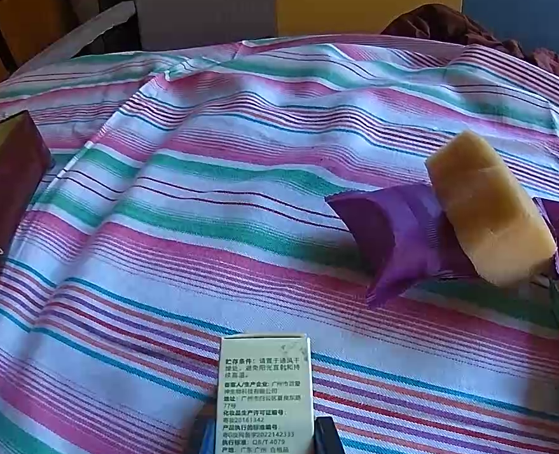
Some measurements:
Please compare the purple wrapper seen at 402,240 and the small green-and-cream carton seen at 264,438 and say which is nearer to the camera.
the small green-and-cream carton

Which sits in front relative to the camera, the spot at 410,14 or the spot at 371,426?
the spot at 371,426

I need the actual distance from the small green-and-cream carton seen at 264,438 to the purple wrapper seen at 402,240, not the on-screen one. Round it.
10 cm

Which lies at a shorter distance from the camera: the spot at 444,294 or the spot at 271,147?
the spot at 444,294

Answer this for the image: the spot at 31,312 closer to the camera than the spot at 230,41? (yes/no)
yes

